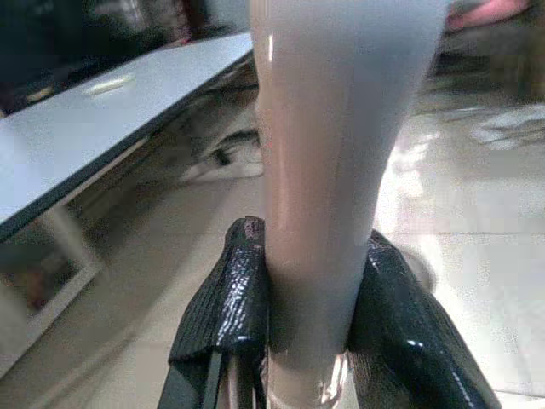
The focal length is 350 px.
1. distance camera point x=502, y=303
88 centimeters
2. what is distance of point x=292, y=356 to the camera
8 centimeters
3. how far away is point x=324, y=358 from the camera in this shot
8 centimeters
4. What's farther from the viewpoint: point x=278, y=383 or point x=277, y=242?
point x=278, y=383
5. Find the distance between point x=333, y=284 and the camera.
7 centimeters
